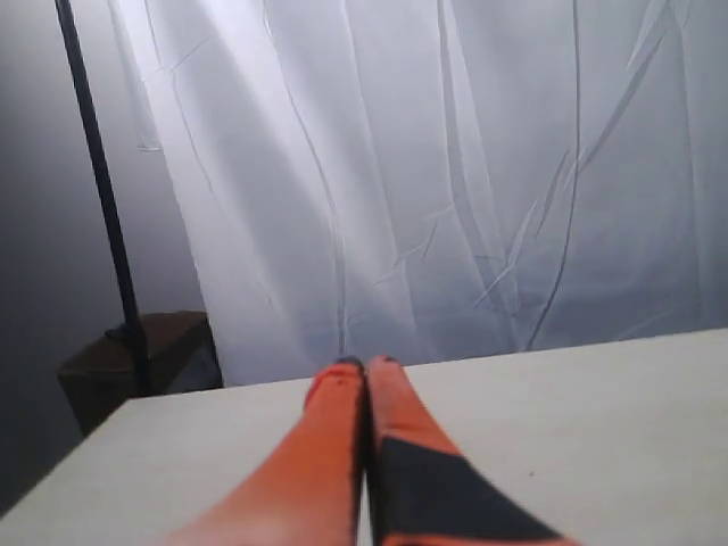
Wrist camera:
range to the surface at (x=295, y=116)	75 cm
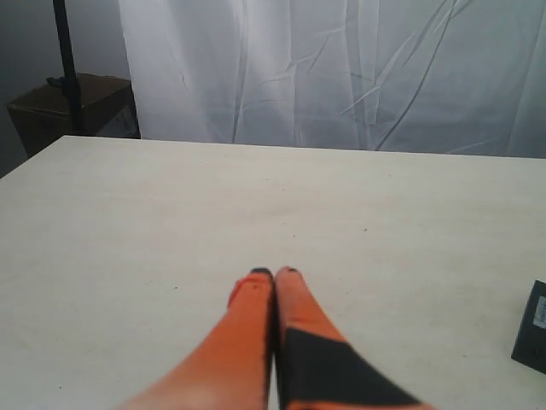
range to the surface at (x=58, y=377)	31 cm
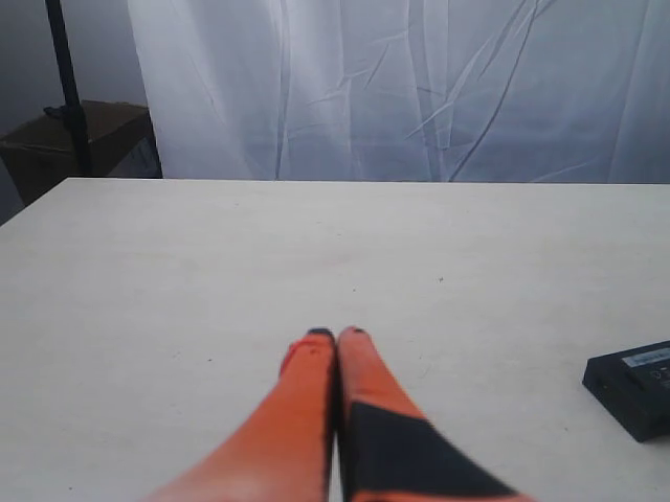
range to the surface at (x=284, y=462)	7 cm
